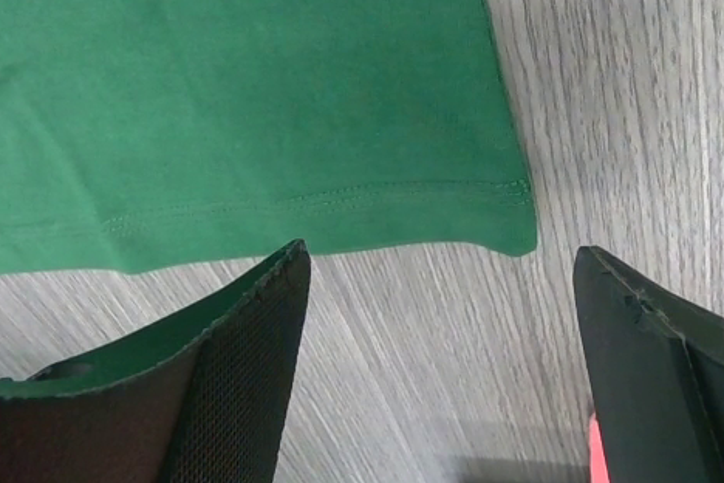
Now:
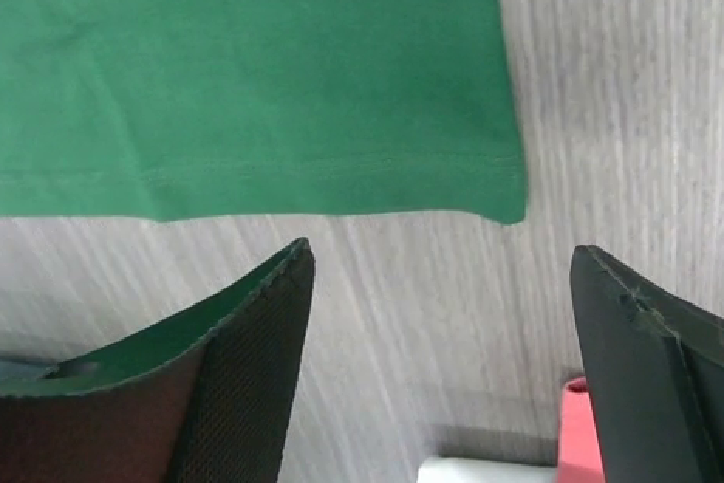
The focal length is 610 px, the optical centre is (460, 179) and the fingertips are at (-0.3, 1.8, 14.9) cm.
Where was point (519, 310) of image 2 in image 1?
[535, 340]
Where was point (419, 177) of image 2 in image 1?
[412, 208]
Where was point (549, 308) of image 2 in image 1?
[570, 336]
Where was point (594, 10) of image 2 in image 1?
[601, 7]
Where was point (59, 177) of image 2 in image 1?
[13, 231]
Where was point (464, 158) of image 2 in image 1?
[462, 186]
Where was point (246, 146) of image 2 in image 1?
[214, 187]
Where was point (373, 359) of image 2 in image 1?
[380, 397]
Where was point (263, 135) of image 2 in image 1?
[231, 174]
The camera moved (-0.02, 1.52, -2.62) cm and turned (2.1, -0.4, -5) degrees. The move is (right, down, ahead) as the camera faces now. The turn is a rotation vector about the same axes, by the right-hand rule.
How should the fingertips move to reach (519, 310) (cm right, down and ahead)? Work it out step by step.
Same point in image 1: (535, 340)
Lens distortion: small
With the camera's turn undone = (535, 340) rotated by (-2.1, 0.4, 5) degrees = (525, 370)
Parallax in y = 370 − 310 = 60 px
Pixels from centre = 370 − 179 = 191 px
Depth = (focal length × move down − pixels from centre × move ahead) ÷ parallax = (610 × 1.52 − 191 × (-2.62)) ÷ 60 = (927.2 − (-500.42)) ÷ 60 = 1427.62 ÷ 60 = 23.8 cm
Right of the camera = (x − centre x) × depth ÷ focal length = (519 − 460) × 23.8 ÷ 610 = 2.3 cm
Down from the camera = (y − centre y) × depth ÷ focal length = (310 − 179) × 23.8 ÷ 610 = 5.1 cm
Offset = (right, down, depth) − fingertips = (2.3, 5.1, 23.8) − (-0.3, 1.8, 14.9) = (2.6, 3.3, 8.9) cm
If I closed now, would that point be between the fingertips? no
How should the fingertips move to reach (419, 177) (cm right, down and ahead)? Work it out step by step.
Same point in image 1: (412, 208)
Lens distortion: small
With the camera's turn undone = (412, 208) rotated by (-2.1, 0.4, 5) degrees = (413, 226)
Parallax in y = 226 − 177 = 49 px
Pixels from centre = 226 − 179 = 47 px
Depth = (focal length × move down − pixels from centre × move ahead) ÷ parallax = (610 × 1.52 − 47 × (-2.62)) ÷ 49 = (927.2 − (-123.14)) ÷ 49 = 1050.34 ÷ 49 = 21.4 cm
Right of the camera = (x − centre x) × depth ÷ focal length = (419 − 460) × 21.4 ÷ 610 = -1.4 cm
Down from the camera = (y − centre y) × depth ÷ focal length = (177 − 179) × 21.4 ÷ 610 = -0.1 cm
Offset = (right, down, depth) − fingertips = (-1.4, -0.1, 21.4) − (-0.3, 1.8, 14.9) = (-1.1, -1.9, 6.5) cm
If I closed now, would that point be between the fingertips? no
